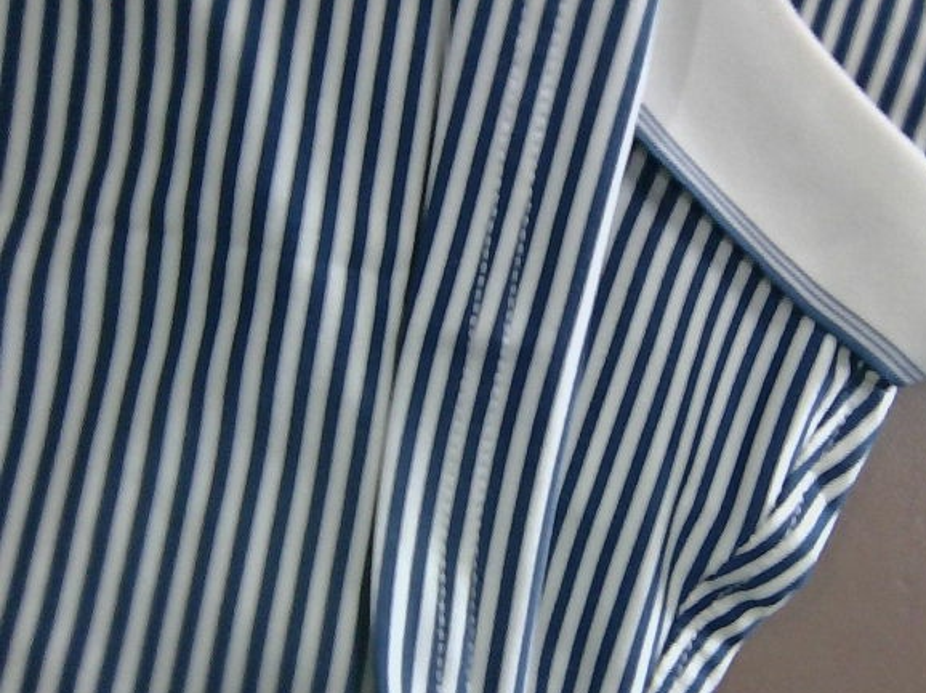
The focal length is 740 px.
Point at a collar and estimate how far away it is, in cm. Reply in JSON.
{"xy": [817, 184], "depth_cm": 15.4}
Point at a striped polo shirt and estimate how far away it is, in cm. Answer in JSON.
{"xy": [465, 333], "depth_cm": 14.0}
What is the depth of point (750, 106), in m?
0.15
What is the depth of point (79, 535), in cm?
13.6
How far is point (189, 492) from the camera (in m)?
0.14
